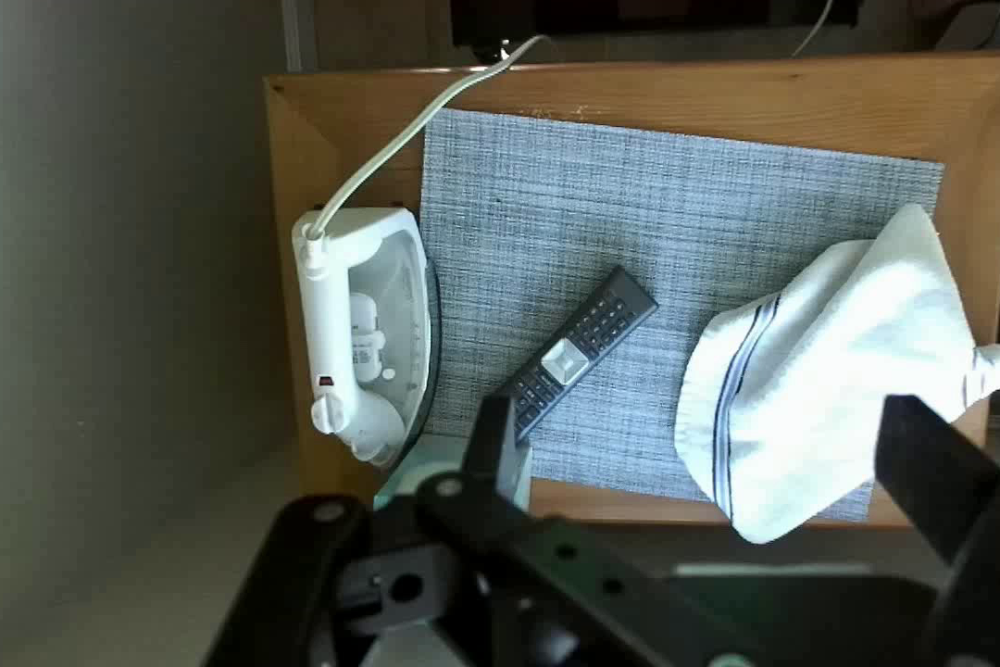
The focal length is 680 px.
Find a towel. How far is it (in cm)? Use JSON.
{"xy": [856, 336], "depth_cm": 59.4}
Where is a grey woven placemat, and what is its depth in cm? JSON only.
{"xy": [559, 200], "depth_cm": 61.0}
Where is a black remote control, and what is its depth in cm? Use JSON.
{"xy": [621, 304], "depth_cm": 59.8}
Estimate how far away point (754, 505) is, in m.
0.63
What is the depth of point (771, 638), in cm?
8.4
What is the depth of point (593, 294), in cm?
60.8
